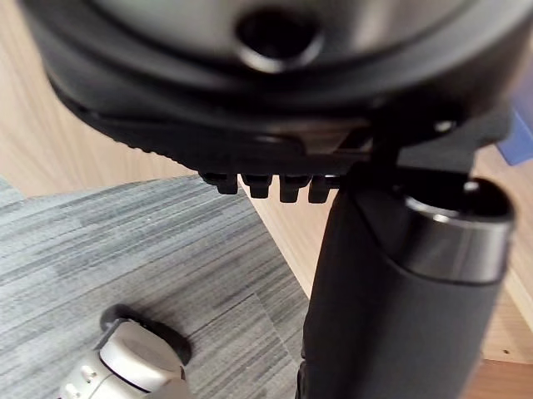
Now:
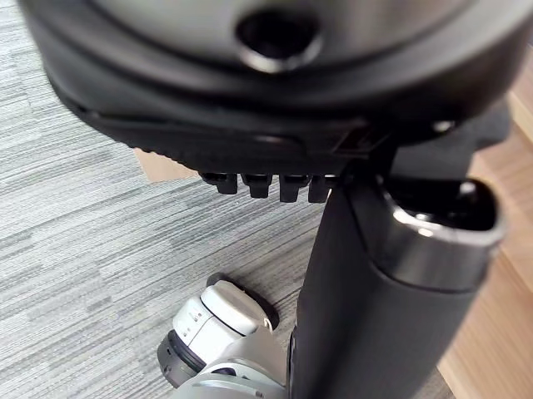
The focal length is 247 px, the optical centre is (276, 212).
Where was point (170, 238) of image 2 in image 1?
[55, 264]
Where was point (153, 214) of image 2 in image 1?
[34, 234]
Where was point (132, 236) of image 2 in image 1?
[3, 263]
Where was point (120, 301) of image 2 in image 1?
out of view
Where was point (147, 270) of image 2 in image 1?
[22, 305]
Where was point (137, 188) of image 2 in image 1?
[14, 202]
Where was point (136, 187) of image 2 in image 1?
[14, 200]
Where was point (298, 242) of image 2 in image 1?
[221, 263]
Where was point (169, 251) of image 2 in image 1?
[53, 280]
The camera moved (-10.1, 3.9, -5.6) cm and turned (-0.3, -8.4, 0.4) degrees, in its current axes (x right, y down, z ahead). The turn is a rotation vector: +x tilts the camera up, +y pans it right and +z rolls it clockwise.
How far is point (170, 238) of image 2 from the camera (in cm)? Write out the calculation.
Match in image 1: (55, 264)
Lens distortion: small
Without the rotation = (55, 264) rotated by (0.3, 8.4, -0.4) degrees = (113, 258)
Shift in x = 113 - 170 = -57 px
Pixels from centre = 113 - 276 = -163 px
Depth = (focal length × move right - pixels from centre × move ahead) / shift = (247 × (-10.1) - (-163) × (-5.6)) / (-57) = (-2494.7 - 912.8) / (-57) = -3407.5 / (-57) = 59.8 cm
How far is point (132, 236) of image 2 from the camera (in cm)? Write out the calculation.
Match in image 1: (3, 263)
Lens distortion: too large to triangulate
Estimated depth ≈ 58.2 cm
